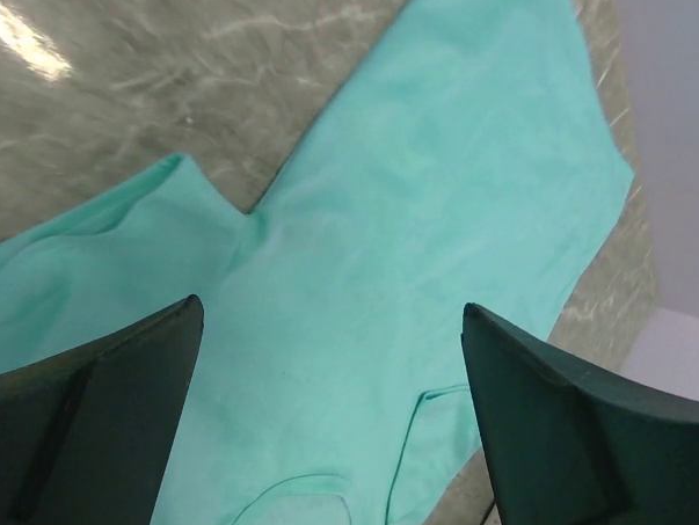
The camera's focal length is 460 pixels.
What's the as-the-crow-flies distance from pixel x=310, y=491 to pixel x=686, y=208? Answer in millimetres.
The distance from pixel x=310, y=491 to pixel x=686, y=208 is 662mm.
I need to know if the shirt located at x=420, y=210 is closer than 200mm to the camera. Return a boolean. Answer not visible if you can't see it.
False
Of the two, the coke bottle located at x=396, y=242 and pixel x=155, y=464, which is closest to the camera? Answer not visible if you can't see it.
not visible
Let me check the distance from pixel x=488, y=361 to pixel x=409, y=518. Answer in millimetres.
The segment joining pixel x=488, y=361 and pixel x=409, y=518 has a length of 454mm.
